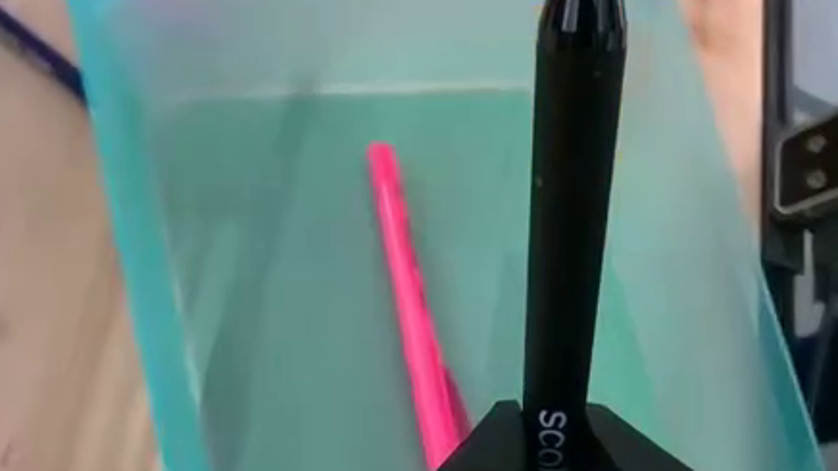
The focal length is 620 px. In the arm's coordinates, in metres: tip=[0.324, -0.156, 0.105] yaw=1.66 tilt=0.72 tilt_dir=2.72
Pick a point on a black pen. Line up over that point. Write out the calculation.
Black pen: pixel (583, 29)
Going straight down, the gripper lands at: (400, 464)
Gap right in the image ≈ -0.019 m, ignoring height (the point only appears right of the landing spot because of the viewpoint)
Gap up in the image ≈ 0.042 m
Image right, in the arm's axes = (cos(yaw), sin(yaw)) = (cos(1.66), sin(1.66)) = (-0.089, 0.996)
Image up, in the arm's axes = (-sin(yaw), cos(yaw)) = (-0.996, -0.089)
Move = gap right × image right + gap up × image up = -0.019 × (-0.089, 0.996) + 0.042 × (-0.996, -0.089) = (-0.040, -0.023) m
Target = tip + move = (0.324, -0.156) + (-0.040, -0.023) = (0.284, -0.179) m
Length of the move = √((-0.040)² + (-0.023)²) = 0.046 m
Lined up to begin with (within 0.02 m)? 0.046 ≥ 0.02, so no
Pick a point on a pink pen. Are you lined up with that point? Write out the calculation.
Pink pen: pixel (443, 418)
Going straight down, the gripper lands at: (400, 464)
Gap right in the image ≈ 0.012 m
Gap up in the image ≈ 0.016 m
Image right, in the arm's axes = (cos(yaw), sin(yaw)) = (cos(1.66), sin(1.66)) = (-0.089, 0.996)
Image up, in the arm's axes = (-sin(yaw), cos(yaw)) = (-0.996, -0.089)
Move = gap right × image right + gap up × image up = 0.012 × (-0.089, 0.996) + 0.016 × (-0.996, -0.089) = (-0.017, 0.011) m
Target = tip + move = (0.324, -0.156) + (-0.017, 0.011) = (0.307, -0.145) m
Length of the move = √((-0.017)² + 0.011²) = 0.02025 m
Lined up (within 0.02 m)? 0.02025 ≥ 0.02, so no
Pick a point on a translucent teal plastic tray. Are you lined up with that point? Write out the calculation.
Translucent teal plastic tray: pixel (258, 72)
Going straight down, the gripper lands at: (400, 464)
Gap right in the image ≈ -0.060 m
Gap up in the image ≈ 0.138 m
Image right, in the arm's axes = (cos(yaw), sin(yaw)) = (cos(1.66), sin(1.66)) = (-0.089, 0.996)
Image up, in the arm's axes = (-sin(yaw), cos(yaw)) = (-0.996, -0.089)
Move = gap right × image right + gap up × image up = -0.060 × (-0.089, 0.996) + 0.138 × (-0.996, -0.089) = (-0.132, -0.072) m
Target = tip + move = (0.324, -0.156) + (-0.132, -0.072) = (0.192, -0.228) m
Length of the move = √((-0.132)² + (-0.072)²) = 0.150 m
Lined up (within 0.02 m)? 0.150 ≥ 0.02, so no
